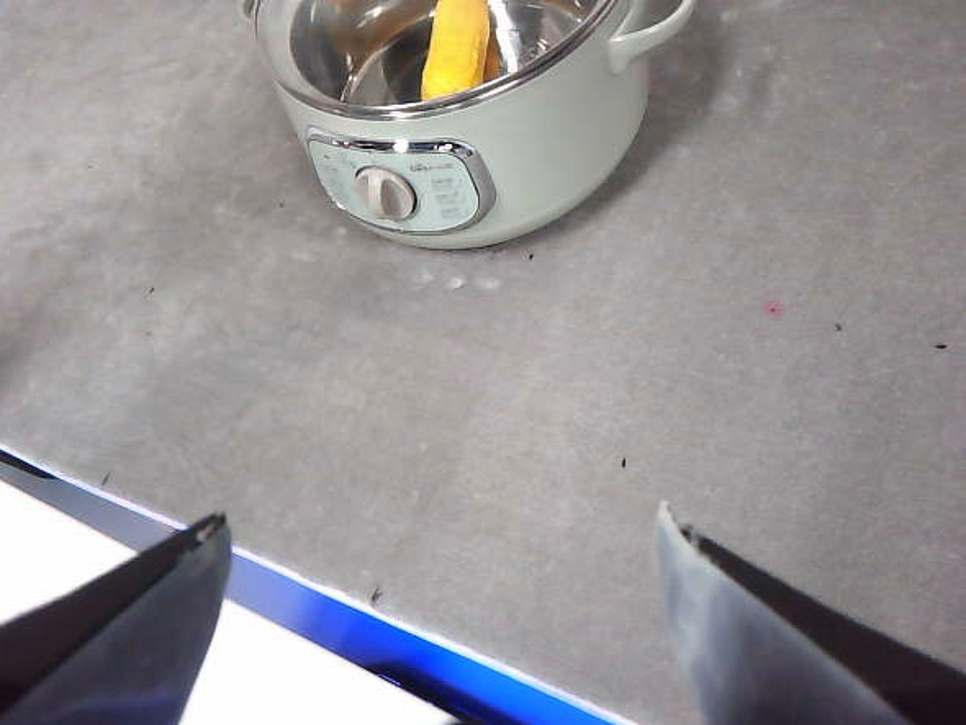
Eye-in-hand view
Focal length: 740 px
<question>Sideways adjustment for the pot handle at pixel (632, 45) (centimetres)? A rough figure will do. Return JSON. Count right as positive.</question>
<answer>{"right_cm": 10}</answer>
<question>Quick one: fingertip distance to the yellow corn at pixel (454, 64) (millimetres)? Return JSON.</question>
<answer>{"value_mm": 447}</answer>
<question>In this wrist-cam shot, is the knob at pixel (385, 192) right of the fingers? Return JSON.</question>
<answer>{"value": false}</answer>
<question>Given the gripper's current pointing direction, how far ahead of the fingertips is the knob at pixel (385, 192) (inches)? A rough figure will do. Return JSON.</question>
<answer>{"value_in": 14}</answer>
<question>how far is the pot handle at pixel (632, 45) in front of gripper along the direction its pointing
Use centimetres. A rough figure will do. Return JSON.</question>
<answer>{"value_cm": 34}</answer>
